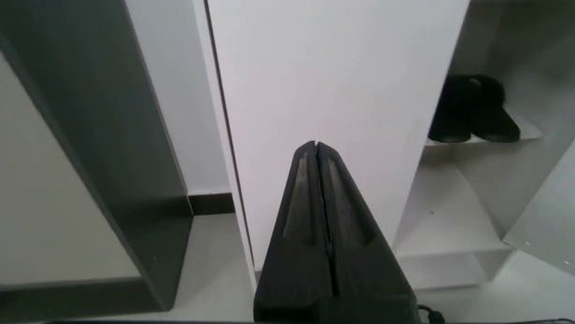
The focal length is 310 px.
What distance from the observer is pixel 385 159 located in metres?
0.381

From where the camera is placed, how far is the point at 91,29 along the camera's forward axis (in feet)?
1.275

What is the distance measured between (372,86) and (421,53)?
0.055m

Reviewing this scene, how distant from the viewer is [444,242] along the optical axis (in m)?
0.543

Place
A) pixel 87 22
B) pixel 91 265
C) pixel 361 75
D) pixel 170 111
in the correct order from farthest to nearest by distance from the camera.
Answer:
pixel 170 111 > pixel 91 265 > pixel 87 22 > pixel 361 75

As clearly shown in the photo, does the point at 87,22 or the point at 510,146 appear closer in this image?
the point at 87,22

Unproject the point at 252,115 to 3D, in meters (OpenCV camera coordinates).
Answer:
(-0.037, -0.050, 0.327)

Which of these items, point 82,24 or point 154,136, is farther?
point 154,136

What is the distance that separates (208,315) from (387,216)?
0.390m

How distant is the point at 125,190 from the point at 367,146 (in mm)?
351

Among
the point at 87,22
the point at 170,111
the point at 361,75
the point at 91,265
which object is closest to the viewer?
the point at 361,75

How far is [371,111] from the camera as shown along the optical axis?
13.26 inches

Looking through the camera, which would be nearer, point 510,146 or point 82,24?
point 82,24

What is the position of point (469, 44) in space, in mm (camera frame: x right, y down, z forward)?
(342, -220, 569)

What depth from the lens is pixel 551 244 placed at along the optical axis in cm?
48.1

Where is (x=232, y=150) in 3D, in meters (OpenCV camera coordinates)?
(-0.063, -0.013, 0.356)

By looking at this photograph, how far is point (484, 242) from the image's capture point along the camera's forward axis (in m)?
0.538

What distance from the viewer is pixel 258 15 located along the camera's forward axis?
267mm

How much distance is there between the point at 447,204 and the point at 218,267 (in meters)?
0.491

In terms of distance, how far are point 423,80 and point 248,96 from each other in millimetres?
183

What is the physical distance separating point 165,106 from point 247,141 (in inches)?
12.63

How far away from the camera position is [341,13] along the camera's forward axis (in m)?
0.272

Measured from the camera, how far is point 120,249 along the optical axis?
456 millimetres
